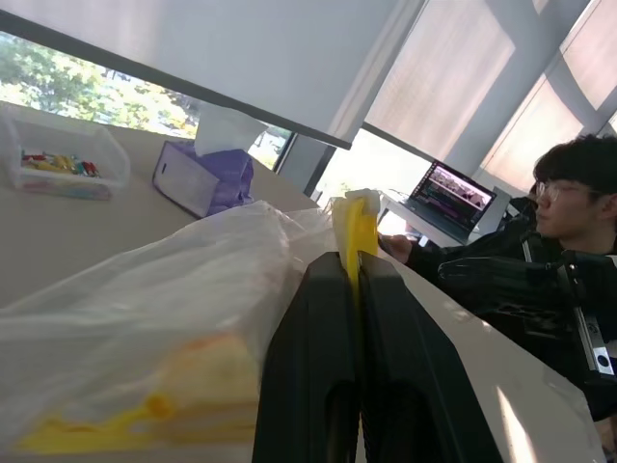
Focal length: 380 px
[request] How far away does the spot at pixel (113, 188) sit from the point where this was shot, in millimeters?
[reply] 398mm
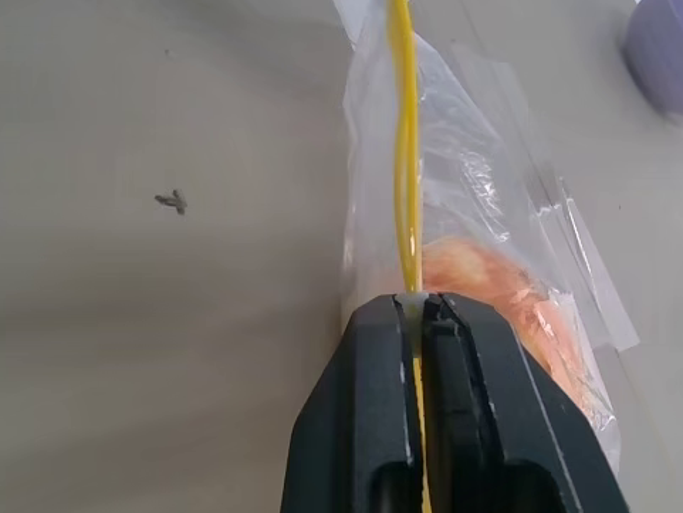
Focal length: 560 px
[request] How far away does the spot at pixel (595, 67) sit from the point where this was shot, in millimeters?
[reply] 437mm
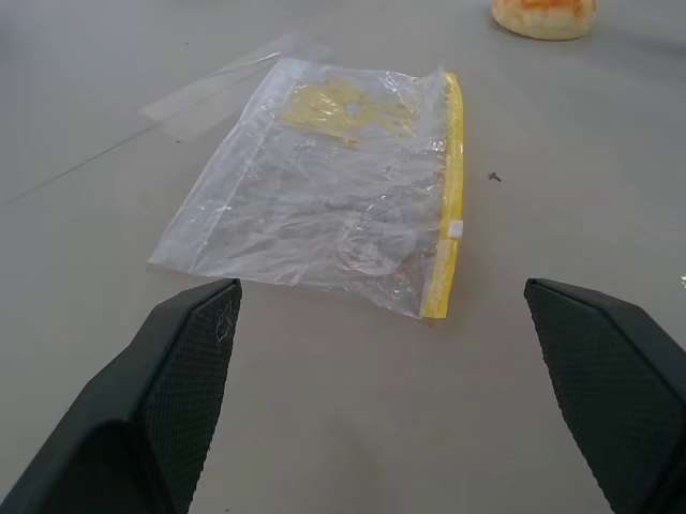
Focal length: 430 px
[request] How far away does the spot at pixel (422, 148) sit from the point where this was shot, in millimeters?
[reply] 264mm
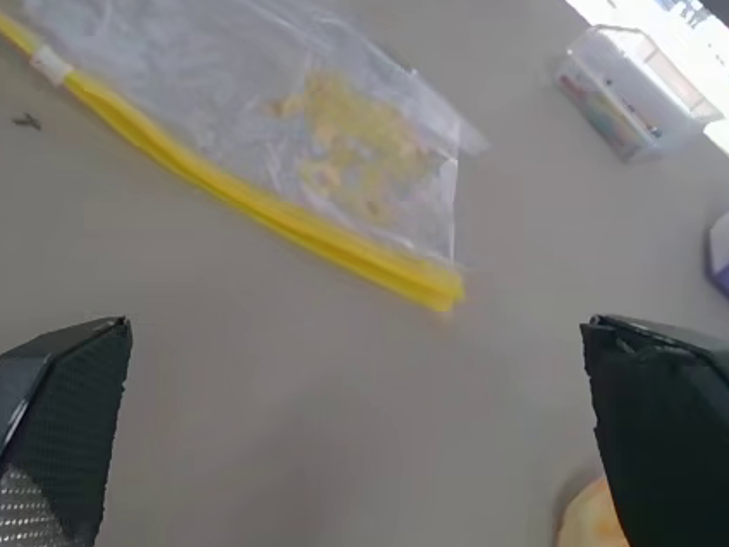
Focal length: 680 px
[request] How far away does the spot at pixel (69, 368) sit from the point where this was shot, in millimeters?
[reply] 76mm
